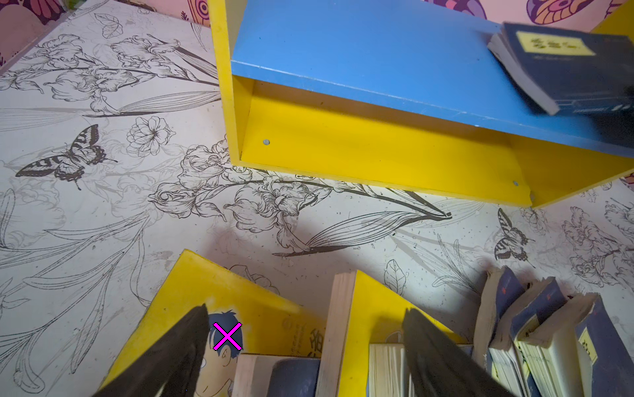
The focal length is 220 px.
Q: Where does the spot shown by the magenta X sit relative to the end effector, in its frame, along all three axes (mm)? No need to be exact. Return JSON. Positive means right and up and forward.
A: {"right_mm": -60, "up_mm": -87, "forward_mm": 50}
